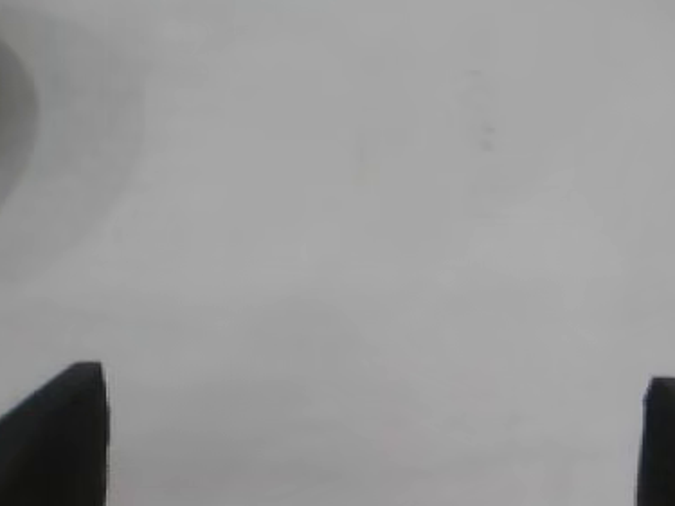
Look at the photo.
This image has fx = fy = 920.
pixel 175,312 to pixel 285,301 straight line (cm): 4.8
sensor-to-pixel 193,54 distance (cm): 51.8
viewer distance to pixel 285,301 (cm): 41.1
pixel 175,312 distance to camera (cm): 41.0
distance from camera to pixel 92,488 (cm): 10.9
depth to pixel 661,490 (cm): 10.4
